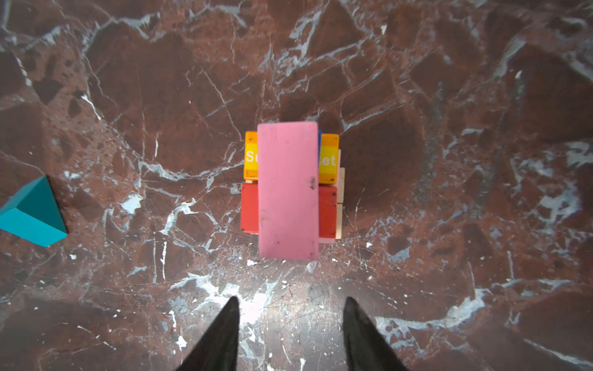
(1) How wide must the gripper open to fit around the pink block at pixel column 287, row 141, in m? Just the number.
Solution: 0.028
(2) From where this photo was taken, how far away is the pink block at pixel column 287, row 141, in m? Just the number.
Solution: 0.099
